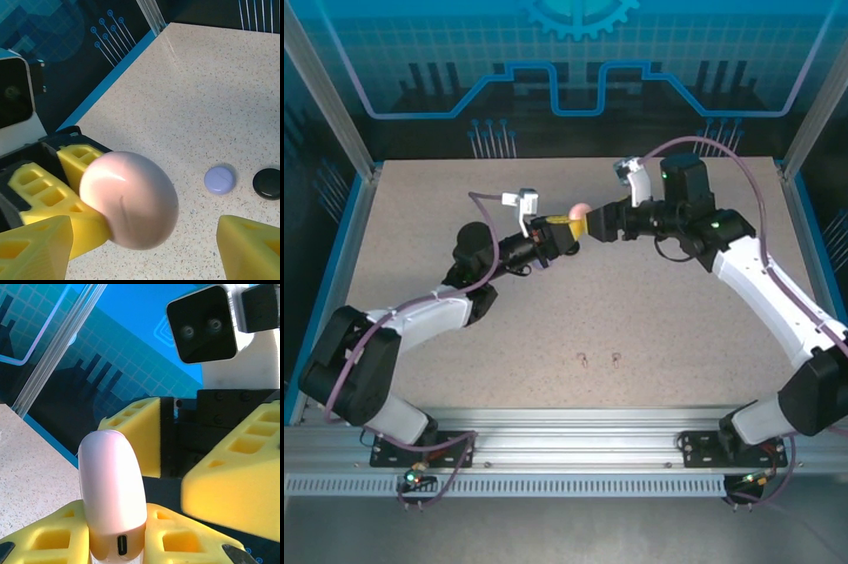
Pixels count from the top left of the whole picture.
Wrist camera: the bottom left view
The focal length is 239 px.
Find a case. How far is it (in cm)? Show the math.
Location: (110, 491)
Edges: (102, 431), (125, 563)
Apparent size = sqrt((125 - 102)^2 + (563 - 431)^2) = 134 px
Actual size: about 4.3 cm
Distance from the camera = focal length * actual size / apparent size = 239 * 4.3 / 134 = 7.7 cm
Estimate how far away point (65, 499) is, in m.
0.558
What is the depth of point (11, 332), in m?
0.591
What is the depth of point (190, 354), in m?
0.150
